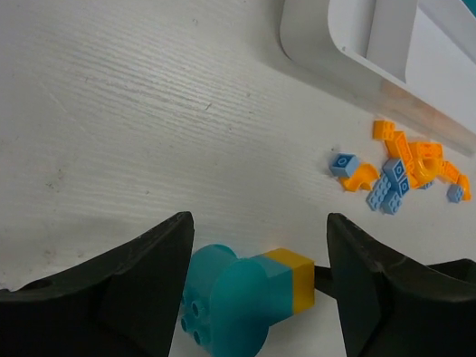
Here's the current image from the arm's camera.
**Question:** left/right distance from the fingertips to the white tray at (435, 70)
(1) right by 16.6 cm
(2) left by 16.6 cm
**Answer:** (1)

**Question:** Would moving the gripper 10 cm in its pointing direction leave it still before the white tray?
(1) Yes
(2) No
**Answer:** (1)

